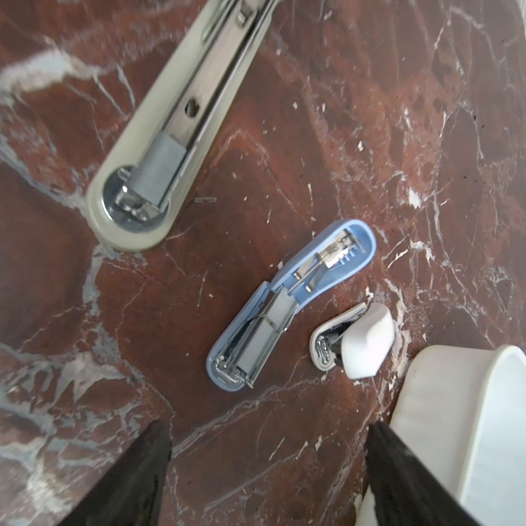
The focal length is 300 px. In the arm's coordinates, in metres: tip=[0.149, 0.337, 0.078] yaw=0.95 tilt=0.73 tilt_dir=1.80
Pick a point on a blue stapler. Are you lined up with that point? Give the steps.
Blue stapler: at (343, 249)
Going straight down, the gripper lands at: (192, 377)
Offset right in the image ≈ 0.070 m
Offset up in the image ≈ 0.061 m
Image right, in the arm's axes = (cos(yaw), sin(yaw)) = (cos(0.95), sin(0.95)) = (0.582, 0.813)
Image up, in the arm's axes = (-sin(yaw), cos(yaw)) = (-0.813, 0.582)
Move = offset right × image right + offset up × image up = 0.070 × (0.582, 0.813) + 0.061 × (-0.813, 0.582) = (-0.009, 0.092) m
New position = tip + move = (0.149, 0.337) + (-0.009, 0.092) = (0.140, 0.429) m
Distance to move = √((-0.009)² + 0.092²) = 0.092 m
Lined up (within 0.02 m)? 0.092 ≥ 0.02, so no
